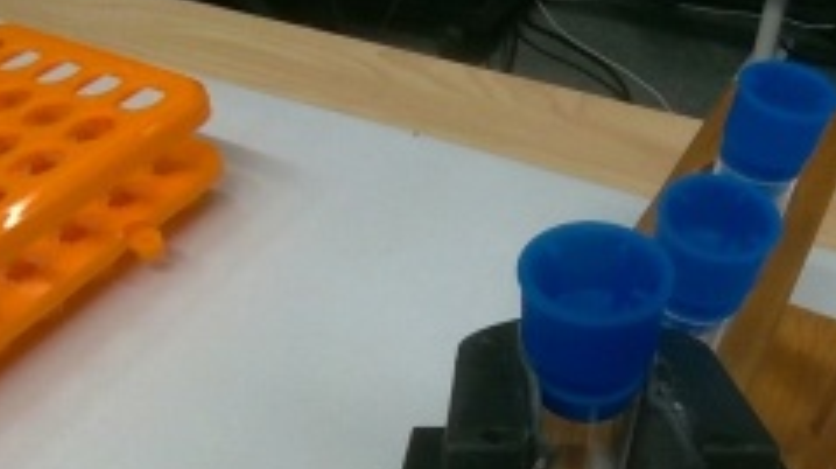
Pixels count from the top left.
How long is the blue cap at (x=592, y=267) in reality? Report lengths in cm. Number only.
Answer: 2.0
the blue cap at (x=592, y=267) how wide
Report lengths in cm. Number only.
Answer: 1.3
